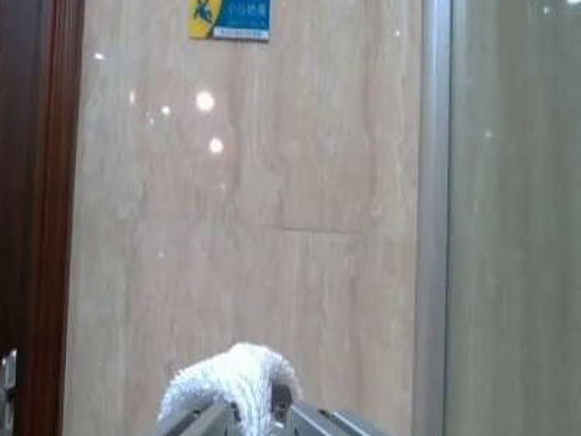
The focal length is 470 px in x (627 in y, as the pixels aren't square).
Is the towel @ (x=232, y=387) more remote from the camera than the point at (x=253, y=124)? no
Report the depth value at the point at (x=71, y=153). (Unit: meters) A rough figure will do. ~0.65 meters
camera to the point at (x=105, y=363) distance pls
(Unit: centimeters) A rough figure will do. ~64 centimeters
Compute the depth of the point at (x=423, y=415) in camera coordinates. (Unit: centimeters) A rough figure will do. ~66 centimeters
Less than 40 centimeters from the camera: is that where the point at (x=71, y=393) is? no
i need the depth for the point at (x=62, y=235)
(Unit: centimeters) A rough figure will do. ~63 centimeters
